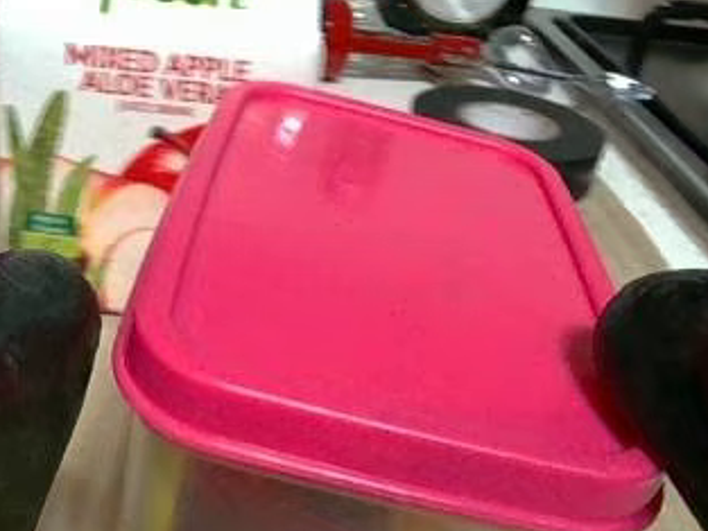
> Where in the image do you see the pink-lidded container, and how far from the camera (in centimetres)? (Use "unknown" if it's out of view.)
(349, 308), 10.8 centimeters
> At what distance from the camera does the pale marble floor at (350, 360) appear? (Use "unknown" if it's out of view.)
unknown
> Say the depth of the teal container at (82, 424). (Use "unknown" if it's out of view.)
unknown
